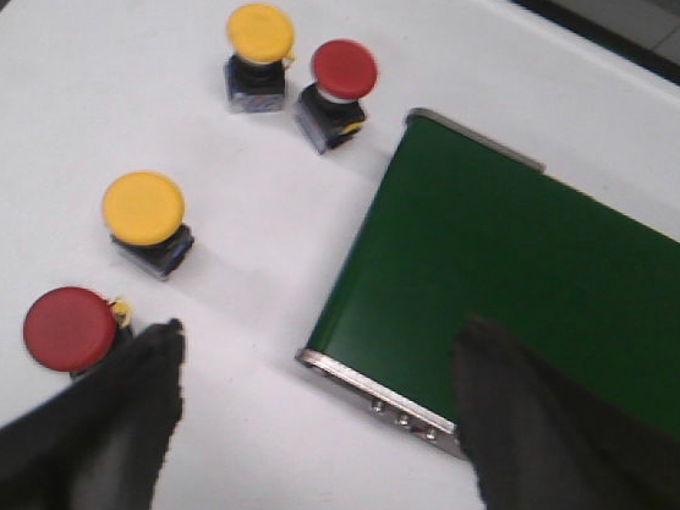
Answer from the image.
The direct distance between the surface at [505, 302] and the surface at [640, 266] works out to 3 inches.
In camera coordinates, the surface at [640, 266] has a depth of 13 inches.
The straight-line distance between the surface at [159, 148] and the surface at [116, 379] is 12 inches.
